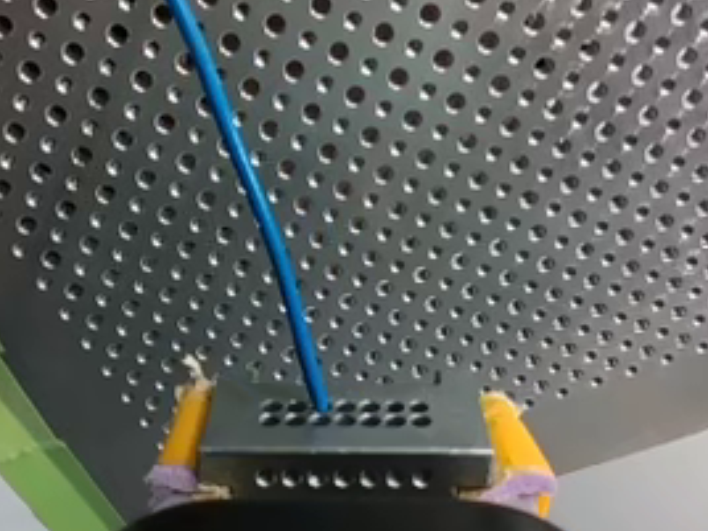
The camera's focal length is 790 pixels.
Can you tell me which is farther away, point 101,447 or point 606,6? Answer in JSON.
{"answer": "point 101,447"}
